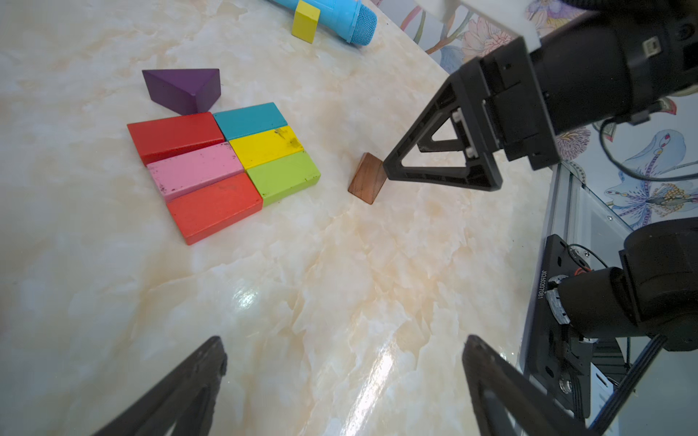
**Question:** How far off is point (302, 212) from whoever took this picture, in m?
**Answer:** About 0.224 m.

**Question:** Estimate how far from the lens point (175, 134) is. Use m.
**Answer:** About 0.193 m.

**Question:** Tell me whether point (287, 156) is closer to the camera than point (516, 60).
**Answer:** No.

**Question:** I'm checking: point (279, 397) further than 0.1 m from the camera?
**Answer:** Yes.

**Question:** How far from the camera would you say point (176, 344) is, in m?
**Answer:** About 0.152 m.

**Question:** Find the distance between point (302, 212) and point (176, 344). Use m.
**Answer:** About 0.124 m.

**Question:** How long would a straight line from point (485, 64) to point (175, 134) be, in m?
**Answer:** About 0.219 m.

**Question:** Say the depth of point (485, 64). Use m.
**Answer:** About 0.132 m.

